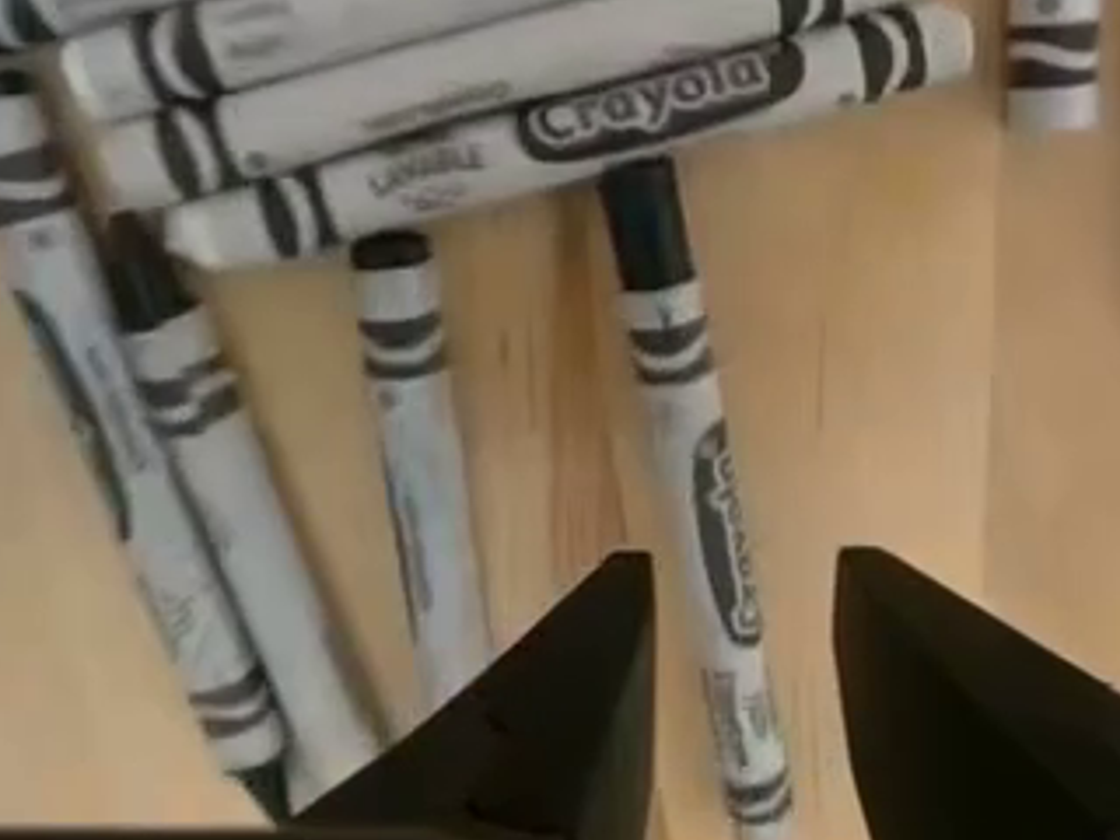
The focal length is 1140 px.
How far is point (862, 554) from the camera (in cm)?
10.5
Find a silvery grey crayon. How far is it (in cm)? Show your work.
Pixel: (544, 145)
Endpoints: (169, 210), (969, 65)
Size in pixels = √((969 - 169)² + (210 - 65)²) = 813 px
Physical size ≈ 8.1 cm
Depth = focal length × physical size / size in pixels = 1140 × 8.1 / 813 = 11.4 cm
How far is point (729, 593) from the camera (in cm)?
13.1
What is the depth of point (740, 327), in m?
0.13
